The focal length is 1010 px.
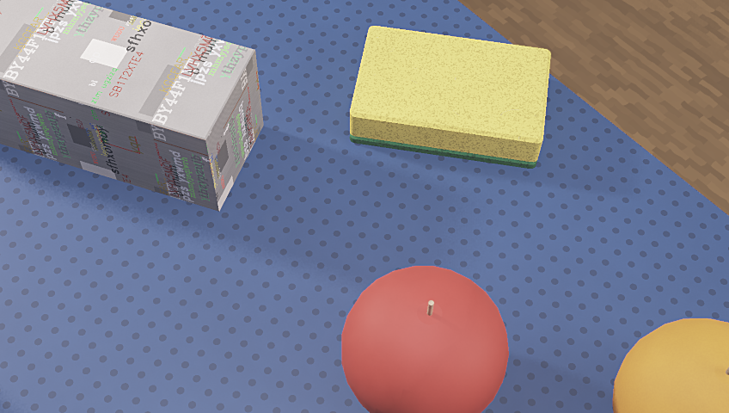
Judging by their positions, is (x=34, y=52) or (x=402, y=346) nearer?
(x=402, y=346)

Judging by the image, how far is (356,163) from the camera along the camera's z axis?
605mm

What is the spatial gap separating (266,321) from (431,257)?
100 mm

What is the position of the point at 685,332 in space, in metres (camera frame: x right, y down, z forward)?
(0.149, 0.059, 0.468)

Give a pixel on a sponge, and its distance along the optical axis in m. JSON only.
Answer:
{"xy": [450, 96], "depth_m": 0.598}

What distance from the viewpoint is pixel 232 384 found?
20.70 inches

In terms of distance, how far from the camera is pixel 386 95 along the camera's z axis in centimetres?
59.8

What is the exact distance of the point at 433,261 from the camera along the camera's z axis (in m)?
0.57

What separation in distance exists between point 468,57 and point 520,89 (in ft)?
0.13

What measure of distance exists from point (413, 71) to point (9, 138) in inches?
9.61

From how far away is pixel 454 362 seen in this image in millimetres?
458

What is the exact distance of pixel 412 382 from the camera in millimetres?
458

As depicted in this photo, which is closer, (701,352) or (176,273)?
(701,352)

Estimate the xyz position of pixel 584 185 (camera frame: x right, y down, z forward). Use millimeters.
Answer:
(131, -13, 599)

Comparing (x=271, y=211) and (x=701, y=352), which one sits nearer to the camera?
(x=701, y=352)

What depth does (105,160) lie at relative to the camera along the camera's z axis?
22.86 inches

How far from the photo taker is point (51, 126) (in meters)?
0.57

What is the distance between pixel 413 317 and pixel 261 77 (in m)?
0.24
